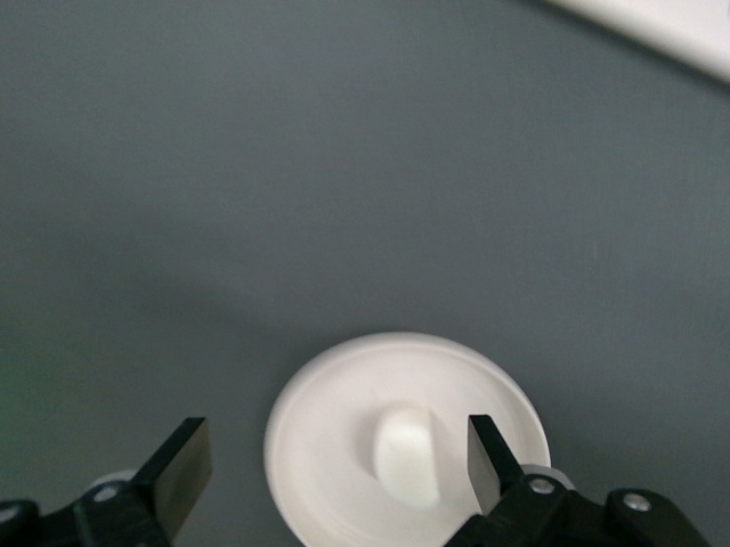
[request] Depth comparison between the spot at pixel <418, 131> and the spot at pixel <205, 408>: which is farther?
[reply] the spot at pixel <205, 408>
[request] What depth would a depth sensor at the camera report for the spot at pixel <518, 270>? I need it in cm.
[reply] about 30.0 cm
[request] Tell me the distance from the viewpoint to the spot at pixel <591, 378>. I need it in cm.
[reply] about 30.8 cm
[request] At what distance from the camera does the spot at pixel <610, 451> appear? I need it in cm.
[reply] about 31.5 cm
[request] please estimate depth for the spot at pixel <681, 378>
I need it in cm.
[reply] about 30.0 cm
[request] Camera distance of the spot at pixel <342, 246>? I need it in cm.
[reply] about 31.3 cm
[request] How far is the spot at pixel <591, 378> away from the spot at pixel <518, 270>? I need it in cm.
[reply] about 9.3 cm
